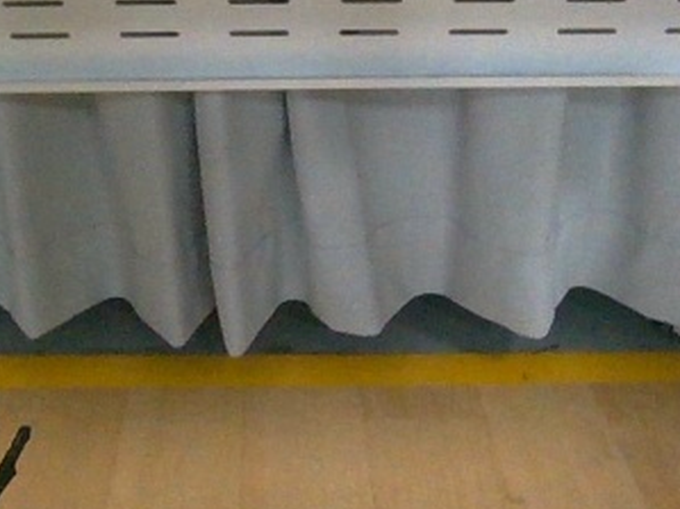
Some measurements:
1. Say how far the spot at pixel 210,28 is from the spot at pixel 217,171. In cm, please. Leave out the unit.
13.7
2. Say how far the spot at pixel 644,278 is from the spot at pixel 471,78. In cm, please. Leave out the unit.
30.2
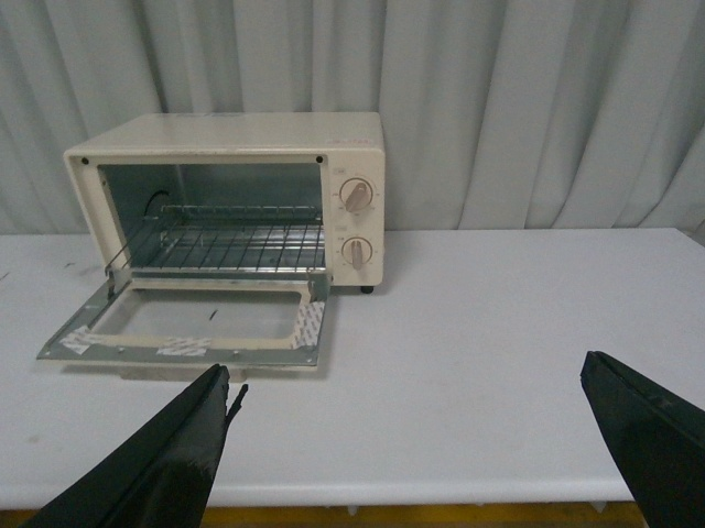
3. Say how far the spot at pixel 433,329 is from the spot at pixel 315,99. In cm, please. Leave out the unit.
35.4
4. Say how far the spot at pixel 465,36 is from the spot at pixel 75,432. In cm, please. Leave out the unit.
63.3
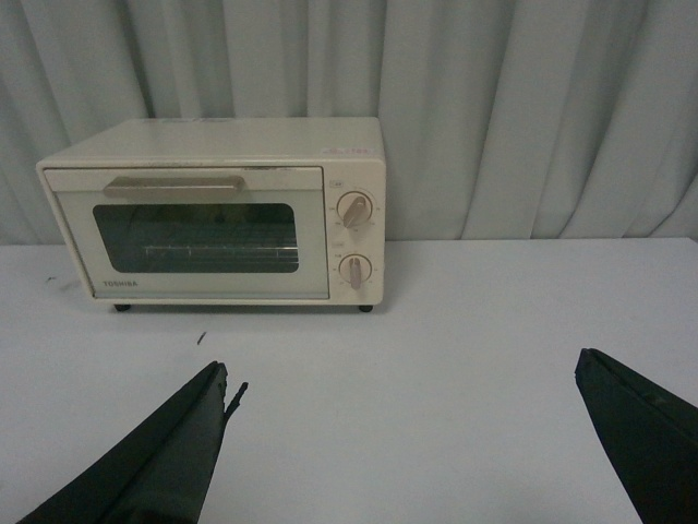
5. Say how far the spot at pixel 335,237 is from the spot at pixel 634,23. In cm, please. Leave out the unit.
45.8
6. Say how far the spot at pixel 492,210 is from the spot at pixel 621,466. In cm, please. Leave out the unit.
56.6
